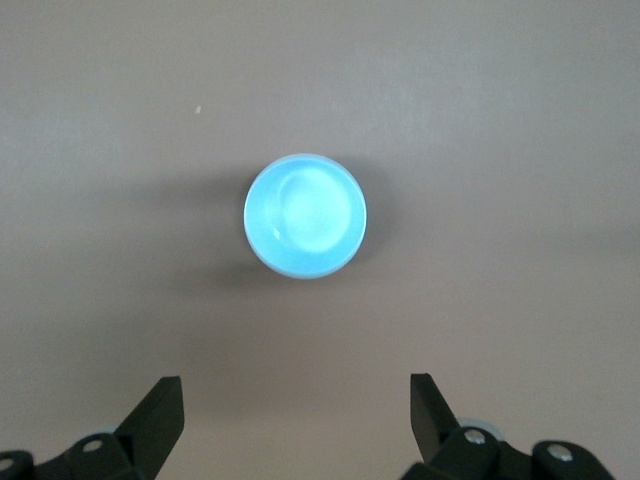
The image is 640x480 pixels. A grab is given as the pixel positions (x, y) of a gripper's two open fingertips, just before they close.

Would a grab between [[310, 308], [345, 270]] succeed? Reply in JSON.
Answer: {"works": false, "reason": "finger_hits_object"}

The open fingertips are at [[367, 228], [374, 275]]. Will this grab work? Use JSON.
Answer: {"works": false, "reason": "finger_hits_object"}

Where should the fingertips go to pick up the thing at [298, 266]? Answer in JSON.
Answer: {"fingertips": [[317, 238], [321, 280]]}

